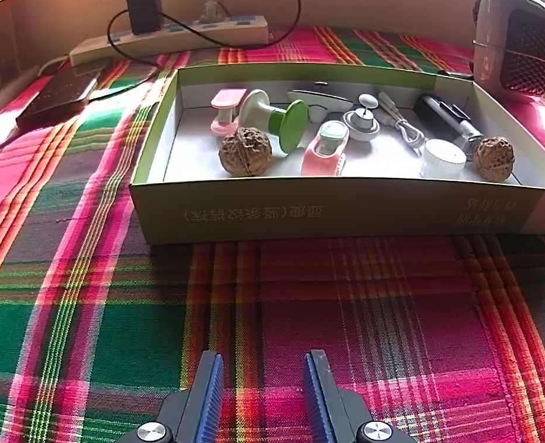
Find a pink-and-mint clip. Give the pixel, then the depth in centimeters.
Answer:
(325, 150), 19.4 centimeters

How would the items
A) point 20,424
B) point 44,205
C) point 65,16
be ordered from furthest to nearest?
point 65,16 > point 44,205 > point 20,424

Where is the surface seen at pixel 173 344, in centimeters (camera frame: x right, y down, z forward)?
(-3.8, 4.7, 12.9)

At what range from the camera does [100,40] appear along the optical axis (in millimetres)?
413

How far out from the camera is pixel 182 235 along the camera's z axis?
6.36 inches

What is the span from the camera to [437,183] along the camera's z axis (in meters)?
0.148

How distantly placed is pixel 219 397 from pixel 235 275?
0.061 meters

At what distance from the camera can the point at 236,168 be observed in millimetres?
189

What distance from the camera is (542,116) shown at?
1.080ft

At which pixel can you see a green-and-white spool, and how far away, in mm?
(277, 118), 207 mm

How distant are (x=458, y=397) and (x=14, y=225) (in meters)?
0.246

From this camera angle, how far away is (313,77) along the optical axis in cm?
25.7

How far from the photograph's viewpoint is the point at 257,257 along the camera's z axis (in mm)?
162

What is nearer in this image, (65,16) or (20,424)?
(20,424)

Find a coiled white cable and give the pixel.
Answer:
(404,125)

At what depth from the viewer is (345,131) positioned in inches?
7.88

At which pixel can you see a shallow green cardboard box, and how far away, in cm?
(351, 218), 16.0 cm

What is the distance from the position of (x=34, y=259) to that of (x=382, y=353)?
174 millimetres

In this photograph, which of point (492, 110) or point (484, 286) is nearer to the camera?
point (484, 286)

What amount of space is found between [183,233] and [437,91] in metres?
0.235

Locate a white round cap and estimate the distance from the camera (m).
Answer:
(443, 157), 0.194 m

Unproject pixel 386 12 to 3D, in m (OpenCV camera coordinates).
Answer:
(0.184, -0.343, 0.497)
